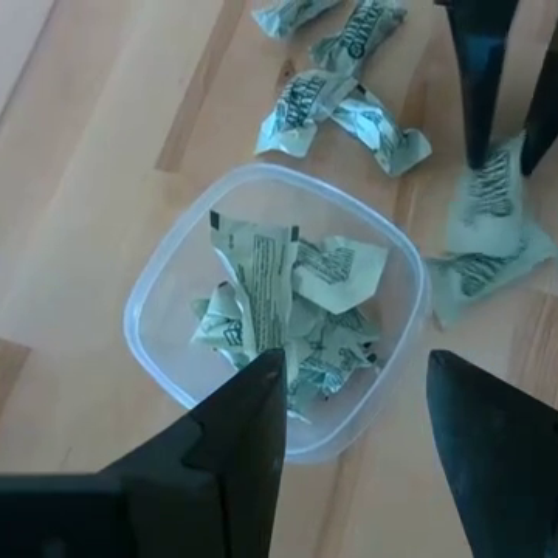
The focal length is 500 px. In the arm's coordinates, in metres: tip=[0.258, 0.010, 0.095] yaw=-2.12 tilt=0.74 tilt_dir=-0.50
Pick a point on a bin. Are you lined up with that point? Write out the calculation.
Bin: at (275, 327)
Where the gripper would land, going straight down: (351, 423)
Offset right in the image ≈ -0.025 m
Offset up in the image ≈ 0.026 m
Image right, in the arm's axes = (cos(yaw), sin(yaw)) = (cos(-2.12), sin(-2.12)) = (-0.522, -0.853)
Image up, in the arm's axes = (-sin(yaw), cos(yaw)) = (0.853, -0.522)
Move = offset right × image right + offset up × image up = -0.025 × (-0.522, -0.853) + 0.026 × (0.853, -0.522) = (0.035, 0.008) m
Target = tip + move = (0.258, 0.010) + (0.035, 0.008) = (0.293, 0.018) m
Distance to move = √(0.035² + 0.008²) = 0.036 m
Lined up (within 0.02 m)? 0.036 ≥ 0.02, so no
